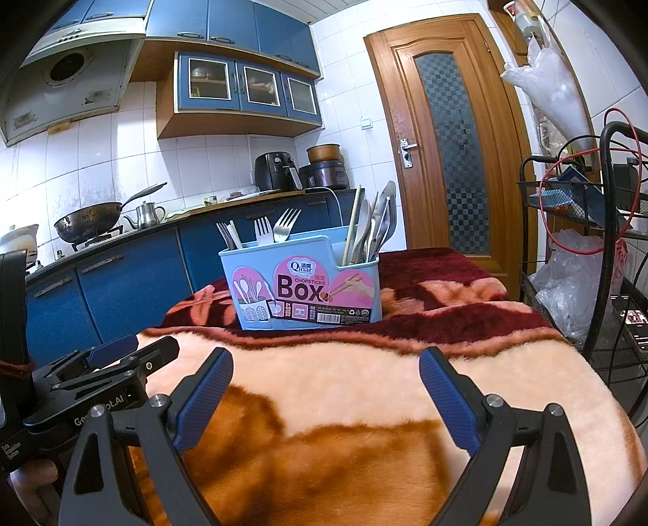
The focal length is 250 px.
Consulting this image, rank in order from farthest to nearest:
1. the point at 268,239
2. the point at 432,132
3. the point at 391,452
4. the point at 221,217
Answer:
the point at 432,132 > the point at 221,217 > the point at 268,239 > the point at 391,452

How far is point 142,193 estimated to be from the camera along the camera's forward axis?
28.59 inches

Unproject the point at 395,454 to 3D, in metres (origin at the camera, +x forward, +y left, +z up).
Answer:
(0.115, -0.041, -0.100)

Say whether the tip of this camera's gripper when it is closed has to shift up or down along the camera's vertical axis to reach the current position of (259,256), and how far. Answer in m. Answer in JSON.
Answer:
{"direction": "up", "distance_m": 0.064}

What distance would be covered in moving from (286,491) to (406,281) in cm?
33.3

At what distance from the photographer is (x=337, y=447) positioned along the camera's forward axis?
0.13m

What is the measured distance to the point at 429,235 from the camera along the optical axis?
1367 millimetres

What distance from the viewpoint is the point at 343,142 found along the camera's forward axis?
5.039 ft

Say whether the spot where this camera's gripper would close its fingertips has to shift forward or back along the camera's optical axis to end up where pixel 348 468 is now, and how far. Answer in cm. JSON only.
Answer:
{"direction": "back", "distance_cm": 1.8}

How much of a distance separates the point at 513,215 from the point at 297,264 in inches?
54.23

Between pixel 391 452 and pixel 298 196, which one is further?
pixel 298 196

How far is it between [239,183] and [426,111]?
121.6cm

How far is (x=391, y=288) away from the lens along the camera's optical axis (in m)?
0.35

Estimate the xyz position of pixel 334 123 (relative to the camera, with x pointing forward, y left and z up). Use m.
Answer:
(1.508, -0.072, 1.125)

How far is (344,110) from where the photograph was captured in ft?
4.69

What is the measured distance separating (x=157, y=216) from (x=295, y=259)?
110.5cm

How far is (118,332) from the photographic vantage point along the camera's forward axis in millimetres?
561

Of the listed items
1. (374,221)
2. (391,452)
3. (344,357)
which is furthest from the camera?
(374,221)

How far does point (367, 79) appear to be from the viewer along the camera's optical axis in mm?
1229

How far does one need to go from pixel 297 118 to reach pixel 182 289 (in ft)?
4.19

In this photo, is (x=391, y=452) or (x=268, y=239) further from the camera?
(x=268, y=239)

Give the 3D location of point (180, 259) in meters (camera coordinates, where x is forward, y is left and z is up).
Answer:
(0.735, 0.483, 0.072)

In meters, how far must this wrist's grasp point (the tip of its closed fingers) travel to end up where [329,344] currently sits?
0.12

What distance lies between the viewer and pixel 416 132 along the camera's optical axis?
3.835ft

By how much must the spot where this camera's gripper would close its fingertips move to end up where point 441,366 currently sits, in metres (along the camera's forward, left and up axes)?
(-0.038, -0.047, 0.001)

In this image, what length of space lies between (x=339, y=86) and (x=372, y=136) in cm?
48.6

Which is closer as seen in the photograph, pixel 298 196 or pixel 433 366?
pixel 433 366
